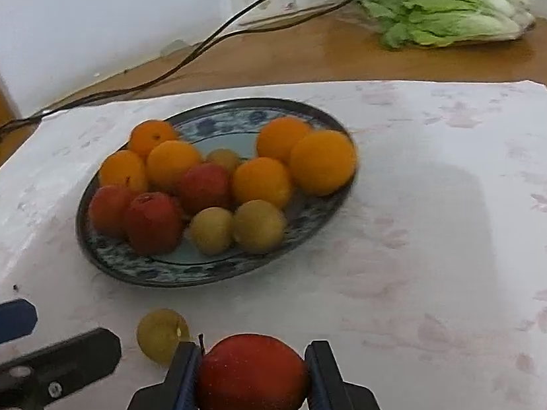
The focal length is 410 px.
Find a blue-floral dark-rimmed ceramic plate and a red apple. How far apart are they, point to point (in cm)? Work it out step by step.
Blue-floral dark-rimmed ceramic plate: pixel (230, 122), depth ≈ 29.6 cm
Red apple: pixel (253, 384), depth ≈ 10.1 cm
Offset in the image plane ≈ 13.1 cm
Depth offset = 29.6 - 10.1 = 19.5 cm
Total distance = √(offset in the image plane² + depth offset²) = √(13.1² + 19.5²) = 23.5 cm
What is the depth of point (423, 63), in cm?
34.7
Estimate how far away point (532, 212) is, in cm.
18.9
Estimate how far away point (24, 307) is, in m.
0.175
